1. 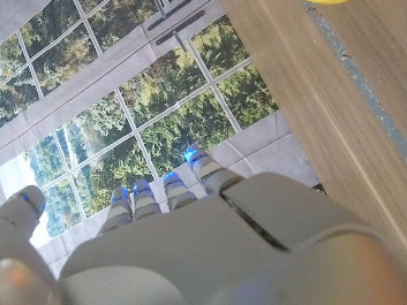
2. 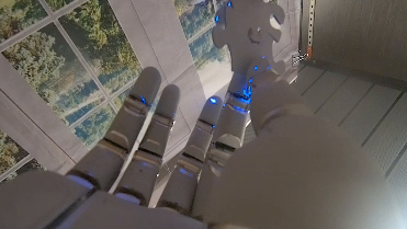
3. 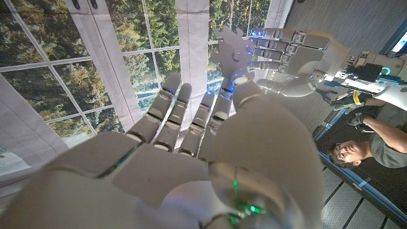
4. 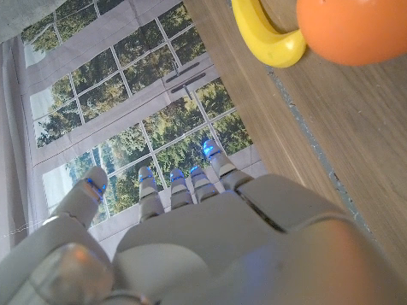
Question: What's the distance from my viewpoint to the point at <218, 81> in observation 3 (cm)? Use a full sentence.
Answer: The camera sees the point at <218, 81> in observation 3 at a depth of 85.5 cm.

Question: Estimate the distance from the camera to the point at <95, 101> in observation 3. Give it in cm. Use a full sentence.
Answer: The camera's distance to the point at <95, 101> in observation 3 comes out to 59.0 cm.

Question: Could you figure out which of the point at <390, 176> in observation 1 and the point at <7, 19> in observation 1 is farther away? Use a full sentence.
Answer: Between the point at <390, 176> in observation 1 and the point at <7, 19> in observation 1, the one lying at greater depth is the point at <7, 19> in observation 1.

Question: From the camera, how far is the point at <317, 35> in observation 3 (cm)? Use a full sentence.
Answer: Seen from the camera, the point at <317, 35> in observation 3 lies at a depth of 27.9 cm.

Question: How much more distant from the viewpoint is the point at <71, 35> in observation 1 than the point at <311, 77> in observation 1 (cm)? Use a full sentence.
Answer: Taking the point at <311, 77> in observation 1 as the reference, the point at <71, 35> in observation 1 is farther away by 24.1 cm.

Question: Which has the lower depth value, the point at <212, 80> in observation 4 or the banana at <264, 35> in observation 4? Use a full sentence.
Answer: In the comparison between the point at <212, 80> in observation 4 and the banana at <264, 35> in observation 4, the closer to the camera is the banana at <264, 35> in observation 4.

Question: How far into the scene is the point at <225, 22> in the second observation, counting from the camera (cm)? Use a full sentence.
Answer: From where the picture was taken, the point at <225, 22> in the second observation is about 14.0 cm away.

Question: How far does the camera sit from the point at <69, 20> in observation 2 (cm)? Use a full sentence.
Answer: The camera's distance to the point at <69, 20> in observation 2 comes out to 54.0 cm.

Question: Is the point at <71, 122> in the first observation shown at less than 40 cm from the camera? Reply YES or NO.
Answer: NO

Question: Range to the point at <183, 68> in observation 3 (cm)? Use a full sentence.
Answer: The camera depth at the point at <183, 68> in observation 3 is 69.6 cm.

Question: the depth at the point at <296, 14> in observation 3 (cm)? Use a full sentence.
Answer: The point at <296, 14> in observation 3 is at a depth of 148.4 cm.

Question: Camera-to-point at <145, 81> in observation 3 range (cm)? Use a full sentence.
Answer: Looking through the camera, the point at <145, 81> in observation 3 is about 64.5 cm away.

